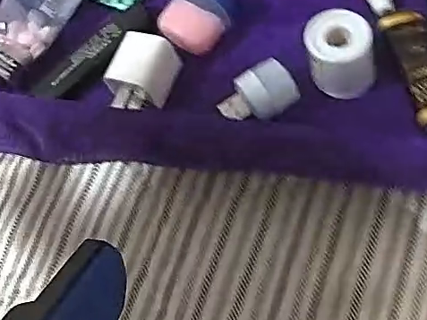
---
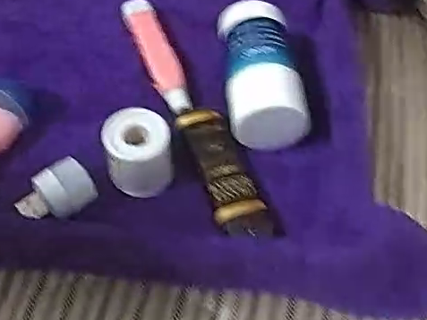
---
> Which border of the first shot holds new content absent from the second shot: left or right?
left
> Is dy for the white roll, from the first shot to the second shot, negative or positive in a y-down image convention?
positive
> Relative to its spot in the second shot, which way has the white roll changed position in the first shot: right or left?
right
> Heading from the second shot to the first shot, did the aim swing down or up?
down
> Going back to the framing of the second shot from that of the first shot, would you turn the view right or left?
right
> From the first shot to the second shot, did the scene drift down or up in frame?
down
